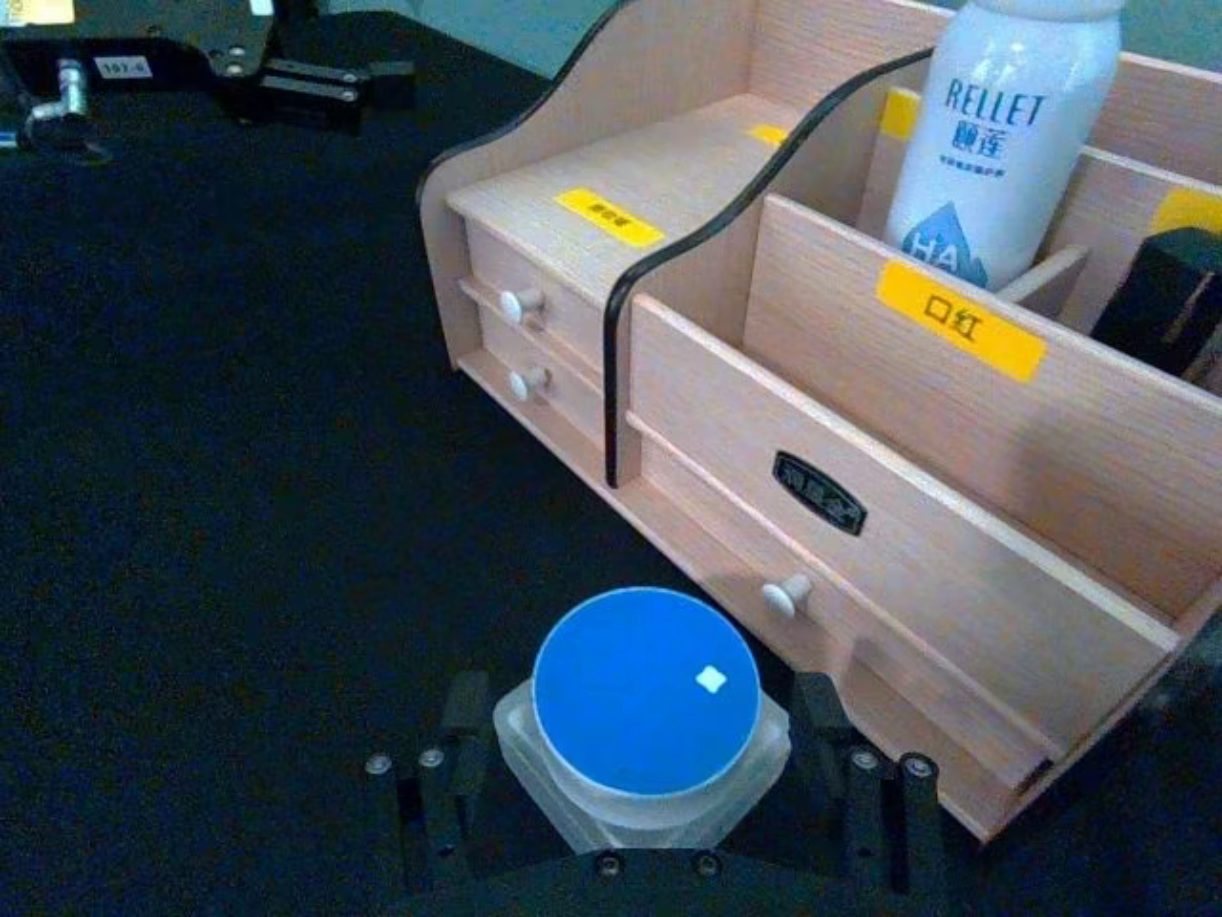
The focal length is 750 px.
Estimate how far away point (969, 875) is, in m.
0.197
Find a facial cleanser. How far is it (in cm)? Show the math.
Pixel: (1003, 134)
Edge pixels: (922, 108), (1082, 152)
Span in pixels = sqrt((1082 - 922)**2 + (152 - 108)**2) = 166 px
Actual span ~ 4.3 cm
Depth = focal length * actual span / span in pixels = 750 * 4.3 / 166 = 19.4 cm
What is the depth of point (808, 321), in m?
0.252
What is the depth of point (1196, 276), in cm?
18.0
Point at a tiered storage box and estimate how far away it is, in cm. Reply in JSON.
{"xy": [841, 383], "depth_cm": 25.3}
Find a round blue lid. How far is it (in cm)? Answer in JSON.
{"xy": [648, 698], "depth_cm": 17.4}
